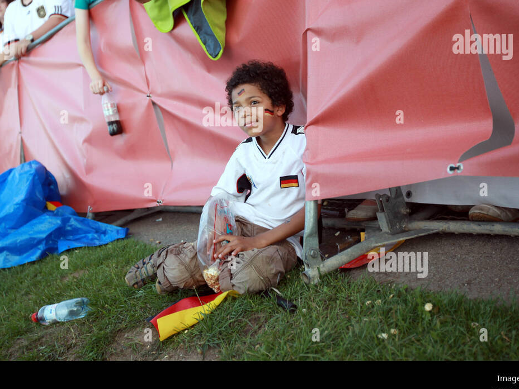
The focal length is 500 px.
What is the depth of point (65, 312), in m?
2.725
